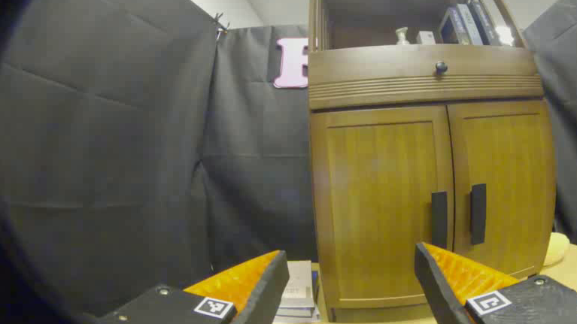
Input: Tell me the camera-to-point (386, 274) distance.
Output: ~47.0 cm
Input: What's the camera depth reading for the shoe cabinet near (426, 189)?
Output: ~43.7 cm
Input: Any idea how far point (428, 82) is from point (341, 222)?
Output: ~39.6 cm
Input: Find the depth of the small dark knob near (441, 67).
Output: ~40.1 cm
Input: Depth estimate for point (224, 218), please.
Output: ~110.4 cm
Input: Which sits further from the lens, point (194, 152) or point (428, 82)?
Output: point (194, 152)
